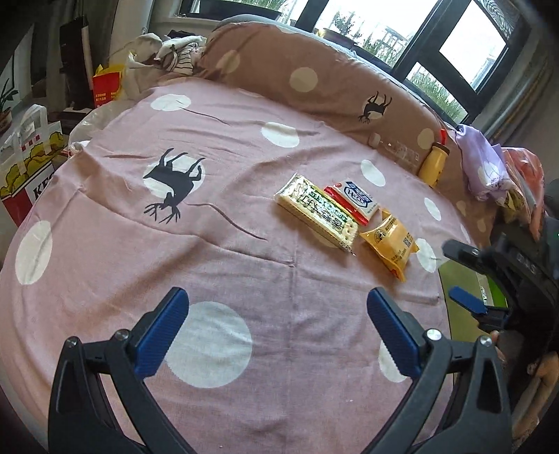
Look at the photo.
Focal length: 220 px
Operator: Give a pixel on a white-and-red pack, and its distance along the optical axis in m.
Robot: (355,200), 0.281 m
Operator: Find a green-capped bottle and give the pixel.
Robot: no green-capped bottle visible
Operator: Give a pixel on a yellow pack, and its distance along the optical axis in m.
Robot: (389,241), 0.246 m
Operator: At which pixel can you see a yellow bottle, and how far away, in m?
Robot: (433,162), 0.508 m
